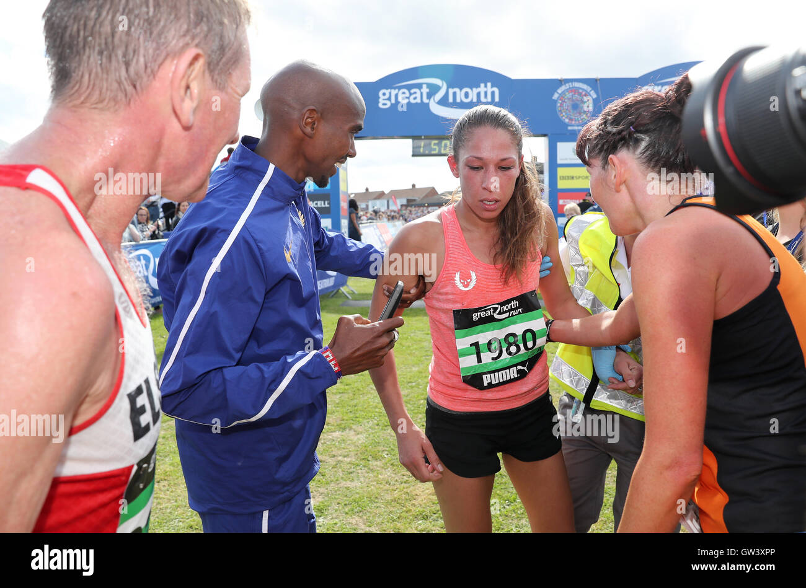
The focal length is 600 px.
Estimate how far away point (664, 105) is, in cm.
114.1
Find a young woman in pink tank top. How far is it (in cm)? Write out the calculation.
Location: (486, 333)
Endpoints: (483, 108), (486, 530)
Span in pixels = √((486 − 483)² + (530 − 108)²) = 422 px
Physical span ≈ 109.5 cm
Distance from the camera = focal length × physical span ÷ span in pixels = 600 × 109.5 ÷ 422 = 155.7 cm
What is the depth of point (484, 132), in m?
1.546
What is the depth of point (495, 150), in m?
1.535
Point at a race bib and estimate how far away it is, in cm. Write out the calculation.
Location: (500, 341)
Endpoints: (462, 375), (539, 305)
Span in pixels = √((539 − 462)² + (375 − 305)²) = 104 px
Physical span ≈ 26.7 cm
Distance from the camera = focal length × physical span ÷ span in pixels = 600 × 26.7 ÷ 104 = 154.0 cm
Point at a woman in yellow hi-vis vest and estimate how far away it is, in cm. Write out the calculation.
Location: (574, 371)
Endpoints: (593, 212), (598, 518)
Span in pixels = √((598 − 593)² + (518 − 212)²) = 306 px
Physical span ≈ 84.8 cm
Distance from the camera = focal length × physical span ÷ span in pixels = 600 × 84.8 ÷ 306 = 166.3 cm
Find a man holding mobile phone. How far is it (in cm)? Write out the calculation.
Location: (263, 313)
Endpoints: (234, 529), (299, 62)
Span in pixels = √((299 − 234)² + (529 − 62)²) = 472 px
Physical span ≈ 98.6 cm
Distance from the camera = focal length × physical span ÷ span in pixels = 600 × 98.6 ÷ 472 = 125.3 cm
